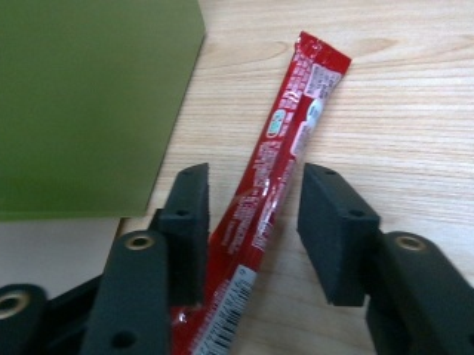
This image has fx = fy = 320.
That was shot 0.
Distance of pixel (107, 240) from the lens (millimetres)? 119
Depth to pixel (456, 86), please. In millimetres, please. 138
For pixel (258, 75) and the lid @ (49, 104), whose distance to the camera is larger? pixel (258, 75)
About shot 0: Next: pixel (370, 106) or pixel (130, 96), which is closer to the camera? pixel (130, 96)
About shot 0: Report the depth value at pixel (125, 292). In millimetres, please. 53
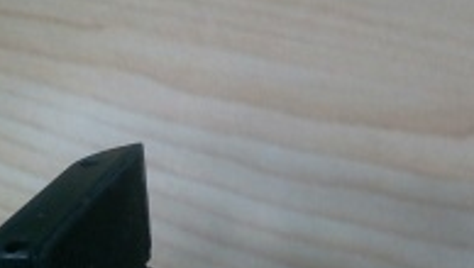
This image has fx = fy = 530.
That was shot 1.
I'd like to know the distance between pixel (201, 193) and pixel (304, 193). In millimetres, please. 29
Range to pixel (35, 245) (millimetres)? 68
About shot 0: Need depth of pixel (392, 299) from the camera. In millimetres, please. 63
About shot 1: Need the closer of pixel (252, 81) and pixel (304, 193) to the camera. pixel (304, 193)
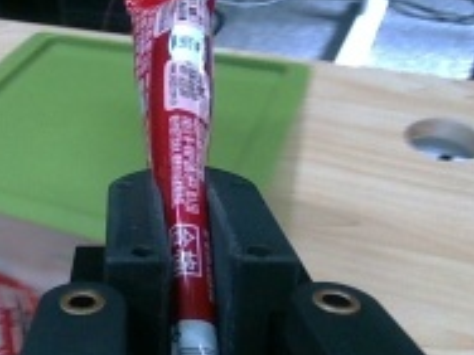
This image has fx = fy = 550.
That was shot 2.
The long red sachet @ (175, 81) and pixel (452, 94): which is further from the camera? pixel (452, 94)
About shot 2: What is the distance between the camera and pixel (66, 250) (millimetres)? 210
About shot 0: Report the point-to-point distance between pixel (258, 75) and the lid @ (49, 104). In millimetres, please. 107
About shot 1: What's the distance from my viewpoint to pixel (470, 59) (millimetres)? 165
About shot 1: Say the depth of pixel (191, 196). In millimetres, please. 150
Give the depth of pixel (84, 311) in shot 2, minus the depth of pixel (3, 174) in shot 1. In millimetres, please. -95
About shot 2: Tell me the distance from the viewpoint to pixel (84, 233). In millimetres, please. 161
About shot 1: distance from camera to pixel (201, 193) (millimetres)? 150
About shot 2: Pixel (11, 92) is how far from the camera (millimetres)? 229
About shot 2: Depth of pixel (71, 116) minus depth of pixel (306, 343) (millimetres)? 147
